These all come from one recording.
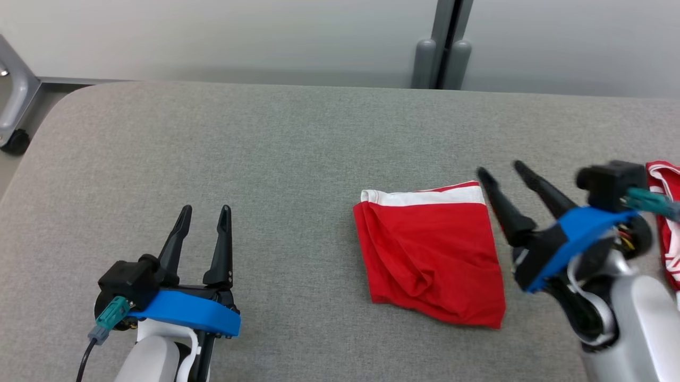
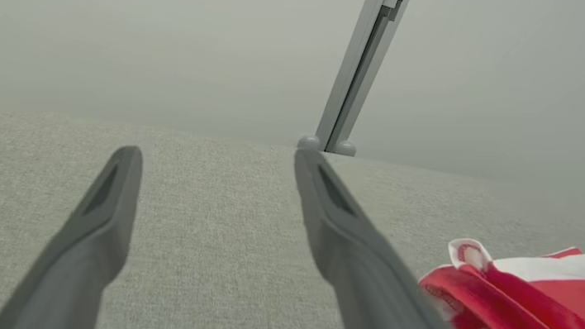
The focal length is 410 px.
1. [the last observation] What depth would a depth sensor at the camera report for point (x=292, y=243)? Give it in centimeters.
approximately 29.6 centimeters
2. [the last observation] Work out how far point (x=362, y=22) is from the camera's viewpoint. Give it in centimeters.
approximately 66.2 centimeters
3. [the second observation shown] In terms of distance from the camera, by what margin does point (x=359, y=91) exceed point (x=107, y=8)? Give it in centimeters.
approximately 16.2 centimeters
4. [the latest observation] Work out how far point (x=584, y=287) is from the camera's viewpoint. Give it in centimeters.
approximately 30.1 centimeters
